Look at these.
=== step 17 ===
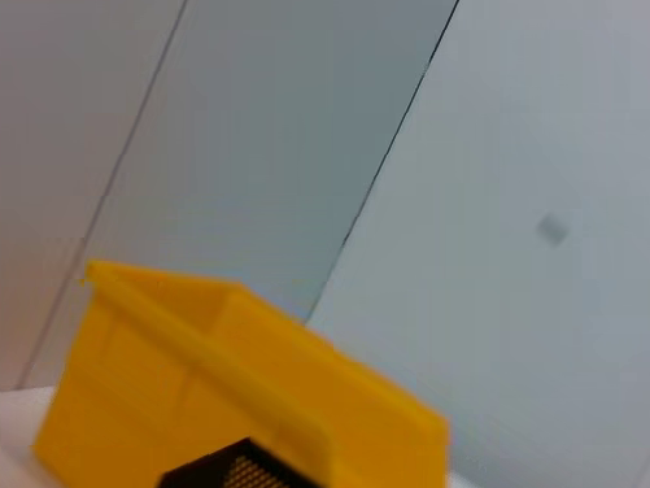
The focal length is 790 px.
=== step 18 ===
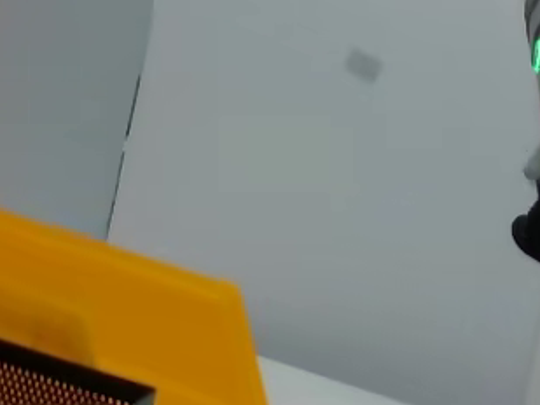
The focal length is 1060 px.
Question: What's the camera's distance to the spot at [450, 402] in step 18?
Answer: Its depth is about 0.979 meters.

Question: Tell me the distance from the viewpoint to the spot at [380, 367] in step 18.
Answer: It's about 0.981 meters away.

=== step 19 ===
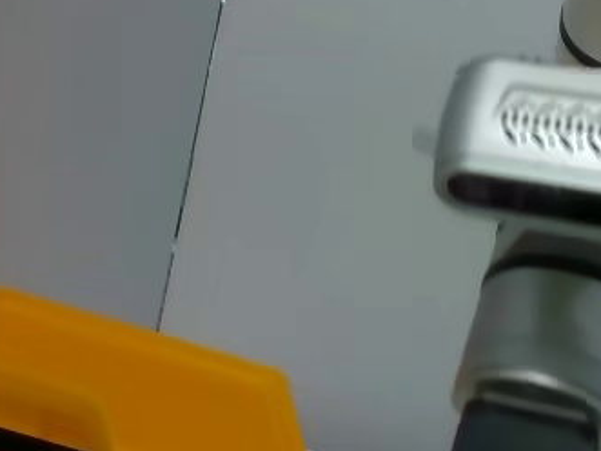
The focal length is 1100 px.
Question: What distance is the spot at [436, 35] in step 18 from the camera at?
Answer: Close to 0.949 meters.

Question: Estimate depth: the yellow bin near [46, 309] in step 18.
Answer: Somewhere near 0.447 meters.

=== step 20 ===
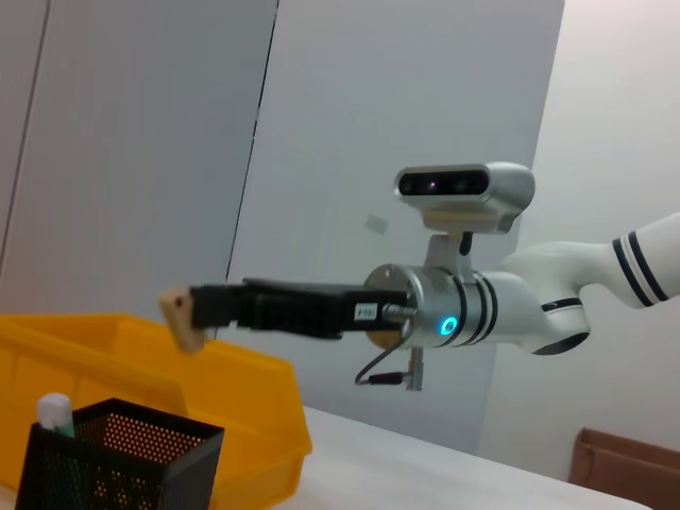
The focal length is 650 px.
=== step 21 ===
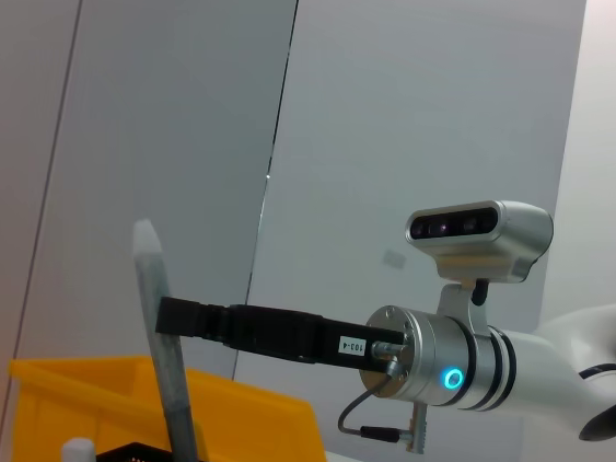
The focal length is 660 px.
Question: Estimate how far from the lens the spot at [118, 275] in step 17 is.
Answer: Looks like 0.451 meters.

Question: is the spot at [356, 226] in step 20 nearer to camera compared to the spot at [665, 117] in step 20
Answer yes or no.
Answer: yes

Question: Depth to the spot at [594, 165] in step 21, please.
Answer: Around 2.558 meters.

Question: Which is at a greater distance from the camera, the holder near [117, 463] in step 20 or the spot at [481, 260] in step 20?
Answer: Probably the spot at [481, 260] in step 20.

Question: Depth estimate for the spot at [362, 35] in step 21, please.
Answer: Looks like 0.967 meters.

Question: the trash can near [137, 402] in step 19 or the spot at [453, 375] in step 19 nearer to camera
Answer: The trash can near [137, 402] in step 19.

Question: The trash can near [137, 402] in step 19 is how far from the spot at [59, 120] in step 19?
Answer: ~0.276 meters

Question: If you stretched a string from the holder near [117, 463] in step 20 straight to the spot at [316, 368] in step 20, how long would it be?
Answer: approx 0.647 meters

